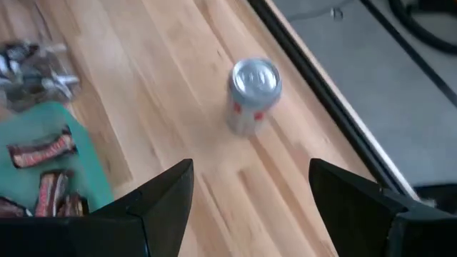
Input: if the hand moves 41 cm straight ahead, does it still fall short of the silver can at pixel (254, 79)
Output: No.
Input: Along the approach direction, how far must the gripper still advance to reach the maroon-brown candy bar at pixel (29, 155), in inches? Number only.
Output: 7.3
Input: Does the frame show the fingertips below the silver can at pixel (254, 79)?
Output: Yes.
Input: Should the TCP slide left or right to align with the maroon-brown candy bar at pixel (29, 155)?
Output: left
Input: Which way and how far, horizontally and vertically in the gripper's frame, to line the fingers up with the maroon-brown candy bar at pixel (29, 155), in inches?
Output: left by 11.5, down by 3.6
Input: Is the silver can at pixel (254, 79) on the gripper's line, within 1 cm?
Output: No.
